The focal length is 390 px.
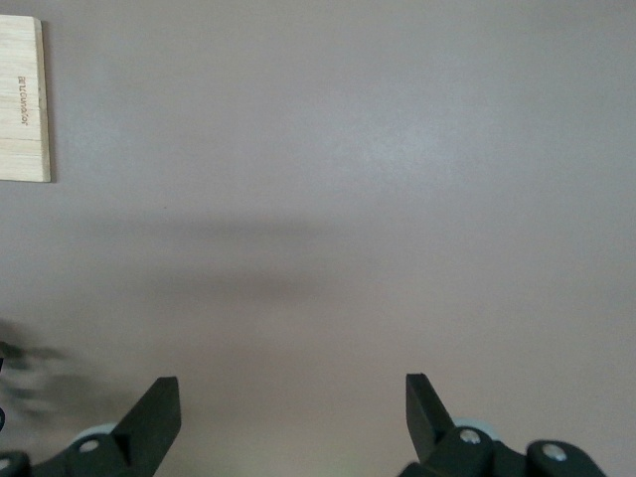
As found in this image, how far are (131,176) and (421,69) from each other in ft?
1.537

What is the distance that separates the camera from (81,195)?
604 mm

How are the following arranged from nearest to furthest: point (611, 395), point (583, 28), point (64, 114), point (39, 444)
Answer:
point (583, 28)
point (64, 114)
point (611, 395)
point (39, 444)

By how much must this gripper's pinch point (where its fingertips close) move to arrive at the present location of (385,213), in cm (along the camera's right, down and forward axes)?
(11.0, -10.1, 42.8)

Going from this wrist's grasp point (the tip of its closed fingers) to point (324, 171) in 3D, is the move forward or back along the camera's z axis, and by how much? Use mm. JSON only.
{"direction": "forward", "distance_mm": 422}

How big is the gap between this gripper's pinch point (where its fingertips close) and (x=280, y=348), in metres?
0.486

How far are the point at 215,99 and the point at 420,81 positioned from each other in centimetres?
30.6

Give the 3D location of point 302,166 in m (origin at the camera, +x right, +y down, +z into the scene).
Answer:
(-0.027, -0.112, 0.585)

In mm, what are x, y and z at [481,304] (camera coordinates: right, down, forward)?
(256, 103, 609)

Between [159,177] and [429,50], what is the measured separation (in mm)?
447

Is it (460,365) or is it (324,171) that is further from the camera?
(460,365)

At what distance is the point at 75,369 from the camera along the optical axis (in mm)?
651

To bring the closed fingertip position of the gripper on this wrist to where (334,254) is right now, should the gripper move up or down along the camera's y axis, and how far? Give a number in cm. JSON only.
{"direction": "up", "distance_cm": 3.7}

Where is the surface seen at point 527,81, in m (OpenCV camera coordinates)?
(0.301, -0.230, 0.554)

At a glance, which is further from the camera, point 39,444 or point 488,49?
point 39,444

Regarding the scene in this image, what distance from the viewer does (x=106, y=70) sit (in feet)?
1.880

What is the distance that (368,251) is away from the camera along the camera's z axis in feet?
1.977

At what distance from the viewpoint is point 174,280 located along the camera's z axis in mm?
621

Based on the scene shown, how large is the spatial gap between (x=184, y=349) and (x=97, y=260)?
0.660 ft

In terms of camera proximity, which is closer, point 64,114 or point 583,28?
point 583,28

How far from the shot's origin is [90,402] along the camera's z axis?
2.166ft

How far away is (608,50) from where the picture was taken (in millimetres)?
543

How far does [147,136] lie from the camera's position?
23.08 inches

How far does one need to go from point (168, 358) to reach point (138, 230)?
0.720 ft

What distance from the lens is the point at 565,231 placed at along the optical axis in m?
0.587

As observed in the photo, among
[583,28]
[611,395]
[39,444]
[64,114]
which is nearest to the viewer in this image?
[583,28]

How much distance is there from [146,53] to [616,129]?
2.310ft
